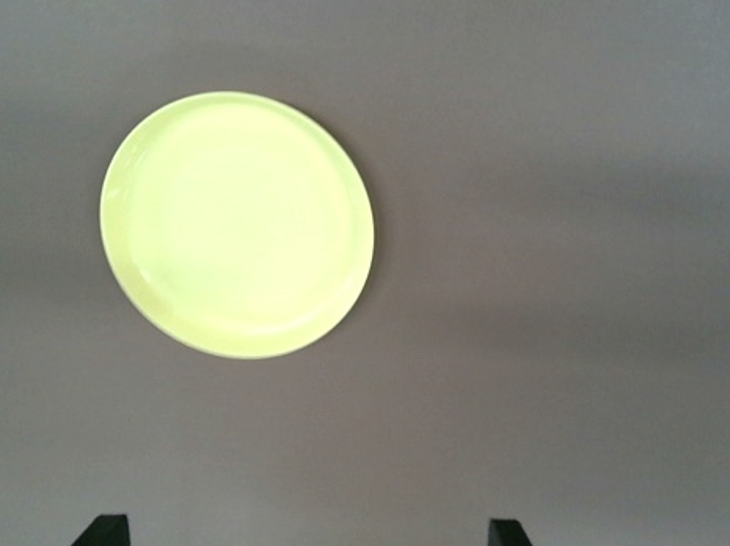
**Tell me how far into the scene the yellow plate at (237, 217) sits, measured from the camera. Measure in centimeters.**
In this image, the depth of the yellow plate at (237, 217) is roughly 42.2 centimeters.

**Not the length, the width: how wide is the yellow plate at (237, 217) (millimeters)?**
The true width of the yellow plate at (237, 217) is 187 millimeters.

